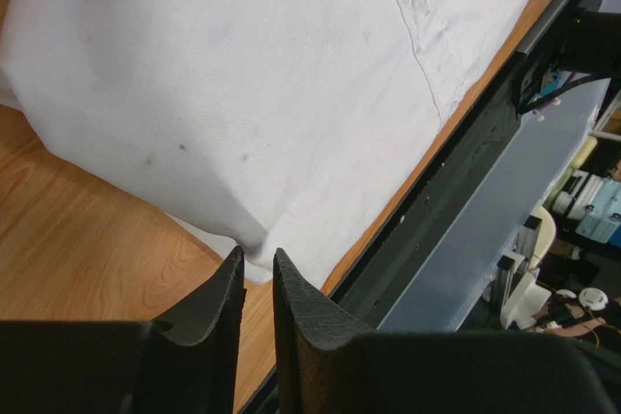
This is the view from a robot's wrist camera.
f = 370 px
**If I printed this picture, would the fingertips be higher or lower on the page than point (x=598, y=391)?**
Higher.

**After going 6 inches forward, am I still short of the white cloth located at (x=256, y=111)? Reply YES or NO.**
NO.

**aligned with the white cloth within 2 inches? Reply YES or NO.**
YES.

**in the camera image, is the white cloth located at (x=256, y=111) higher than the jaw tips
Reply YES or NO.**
YES.

